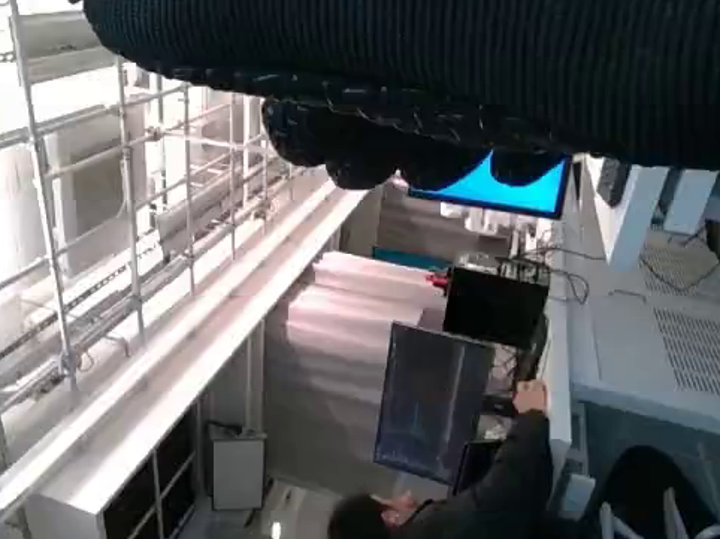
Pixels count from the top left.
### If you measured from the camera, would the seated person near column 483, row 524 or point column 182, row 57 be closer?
Point column 182, row 57.

